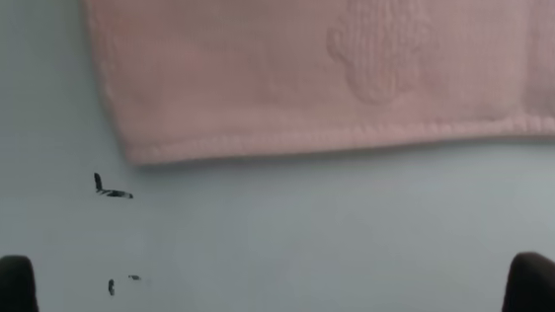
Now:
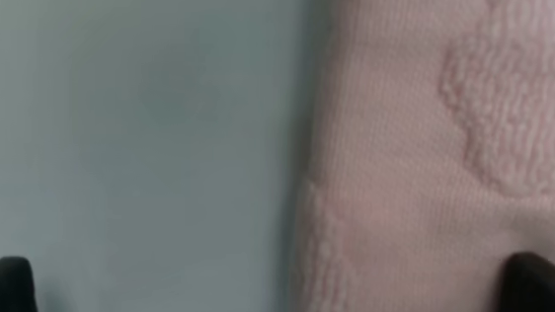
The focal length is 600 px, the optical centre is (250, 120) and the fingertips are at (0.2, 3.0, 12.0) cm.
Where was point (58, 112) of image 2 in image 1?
out of view
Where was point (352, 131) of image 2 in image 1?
out of view
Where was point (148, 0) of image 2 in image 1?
out of view
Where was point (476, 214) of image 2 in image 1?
out of view
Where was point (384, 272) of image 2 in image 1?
[137, 35]
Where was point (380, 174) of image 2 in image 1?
out of view
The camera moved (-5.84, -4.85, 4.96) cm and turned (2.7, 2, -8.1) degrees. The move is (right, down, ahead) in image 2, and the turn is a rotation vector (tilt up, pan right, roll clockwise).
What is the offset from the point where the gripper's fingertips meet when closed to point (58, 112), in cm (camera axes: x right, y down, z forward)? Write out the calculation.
Same point in image 1: out of view, so can't triangulate
Estimated depth ~ 12.5 cm
Right of the camera = (x - centre x) * depth / focal length = (58 - 250) * 12.5 / 600 = -4.0 cm
Down from the camera = (y - centre y) * depth / focal length = (112 - 120) * 12.5 / 600 = -0.2 cm
From the fingertips = (right, down, depth) - fingertips = (-4.0, -0.2, 12.5) - (0.2, 3.0, 12.0) = (-4.2, -3.2, 0.5) cm
Between the fingers? no
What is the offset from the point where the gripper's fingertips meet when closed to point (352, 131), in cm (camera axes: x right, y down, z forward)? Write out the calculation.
Same point in image 1: out of view, so can't triangulate
Estimated depth ~ 10.9 cm
Right of the camera = (x - centre x) * depth / focal length = (352 - 250) * 10.9 / 600 = 1.9 cm
Down from the camera = (y - centre y) * depth / focal length = (131 - 120) * 10.9 / 600 = 0.2 cm
From the fingertips = (right, down, depth) - fingertips = (1.9, 0.2, 10.9) - (0.2, 3.0, 12.0) = (1.7, -2.8, -1.1) cm
Between the fingers? no
